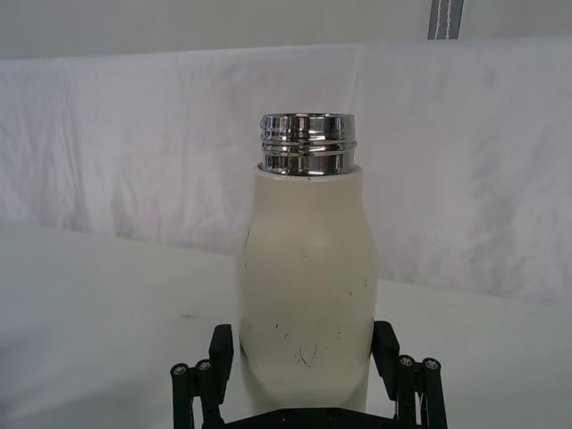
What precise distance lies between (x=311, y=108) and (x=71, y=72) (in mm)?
459

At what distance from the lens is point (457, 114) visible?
451 millimetres

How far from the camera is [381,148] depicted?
0.491 m

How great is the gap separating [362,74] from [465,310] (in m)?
0.326

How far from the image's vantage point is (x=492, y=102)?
1.427 feet

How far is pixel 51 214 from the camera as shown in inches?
29.49

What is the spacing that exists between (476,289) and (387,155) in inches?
9.16

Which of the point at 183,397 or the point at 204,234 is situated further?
the point at 204,234

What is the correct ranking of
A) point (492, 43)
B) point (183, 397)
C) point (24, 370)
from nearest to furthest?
point (183, 397) < point (24, 370) < point (492, 43)

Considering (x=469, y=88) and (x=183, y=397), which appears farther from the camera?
(x=469, y=88)

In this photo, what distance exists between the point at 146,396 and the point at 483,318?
35.4 cm

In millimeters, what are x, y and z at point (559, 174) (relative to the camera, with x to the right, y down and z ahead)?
(337, -57, 434)

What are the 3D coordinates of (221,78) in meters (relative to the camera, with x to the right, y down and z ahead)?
(-0.105, -0.218, 0.539)

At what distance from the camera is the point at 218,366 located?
151 millimetres

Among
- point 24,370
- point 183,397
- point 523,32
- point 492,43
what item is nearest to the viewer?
point 183,397

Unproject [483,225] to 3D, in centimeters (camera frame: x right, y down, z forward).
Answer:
(26.6, 0.8, 47.8)

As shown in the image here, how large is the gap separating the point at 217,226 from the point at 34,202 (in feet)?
1.470

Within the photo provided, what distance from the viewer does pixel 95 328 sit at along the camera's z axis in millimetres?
378

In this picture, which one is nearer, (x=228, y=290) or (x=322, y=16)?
(x=228, y=290)

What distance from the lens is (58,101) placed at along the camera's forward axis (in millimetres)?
658

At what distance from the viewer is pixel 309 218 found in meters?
0.137

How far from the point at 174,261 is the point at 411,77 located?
16.73 inches

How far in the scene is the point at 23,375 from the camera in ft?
1.024
